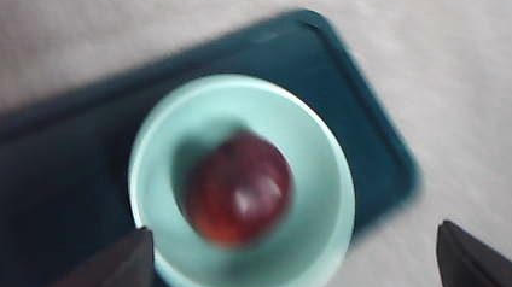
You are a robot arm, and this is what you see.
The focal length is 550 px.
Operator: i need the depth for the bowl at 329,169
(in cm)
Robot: 33 cm
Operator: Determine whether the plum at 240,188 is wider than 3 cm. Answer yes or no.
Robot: Yes
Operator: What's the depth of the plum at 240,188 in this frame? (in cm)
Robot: 29 cm
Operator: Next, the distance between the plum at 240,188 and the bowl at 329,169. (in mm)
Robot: 60 mm
